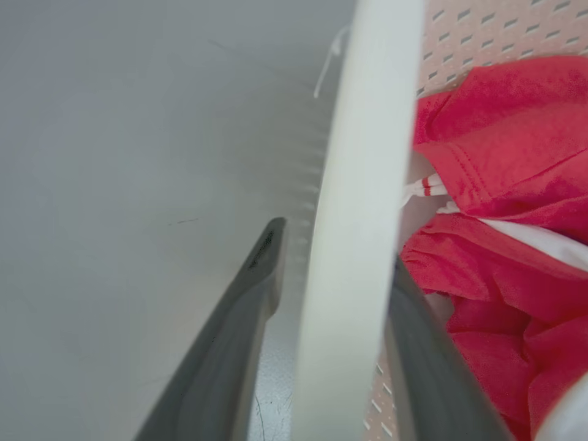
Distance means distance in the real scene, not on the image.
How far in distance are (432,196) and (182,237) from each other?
5.53 inches

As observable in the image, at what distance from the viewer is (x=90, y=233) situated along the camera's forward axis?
17.0 centimetres

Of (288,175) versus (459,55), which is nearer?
(459,55)

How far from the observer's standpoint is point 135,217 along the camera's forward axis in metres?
0.173

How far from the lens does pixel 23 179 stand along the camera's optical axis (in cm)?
16.4

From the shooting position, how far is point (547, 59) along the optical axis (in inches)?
4.82

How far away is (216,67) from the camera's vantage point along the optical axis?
175 mm

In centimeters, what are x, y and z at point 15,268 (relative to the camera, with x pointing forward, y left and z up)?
(16.5, 15.0, -2.6)

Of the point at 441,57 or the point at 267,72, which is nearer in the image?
the point at 441,57

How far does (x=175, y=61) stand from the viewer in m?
0.172

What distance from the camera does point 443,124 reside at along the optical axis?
14.6 cm

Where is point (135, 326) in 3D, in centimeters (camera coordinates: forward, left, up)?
(17.6, 8.9, -6.0)

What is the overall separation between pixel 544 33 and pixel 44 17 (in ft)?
0.826

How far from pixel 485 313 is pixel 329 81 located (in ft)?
0.529

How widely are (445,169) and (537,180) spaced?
0.038 meters

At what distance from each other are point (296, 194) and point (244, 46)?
0.093 meters

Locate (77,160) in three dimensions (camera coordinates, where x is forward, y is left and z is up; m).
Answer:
(0.167, 0.118, 0.033)

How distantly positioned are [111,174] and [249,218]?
7.9 centimetres

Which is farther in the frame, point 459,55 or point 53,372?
point 53,372

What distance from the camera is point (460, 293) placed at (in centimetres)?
15.2

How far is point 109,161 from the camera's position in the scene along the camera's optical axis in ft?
0.557
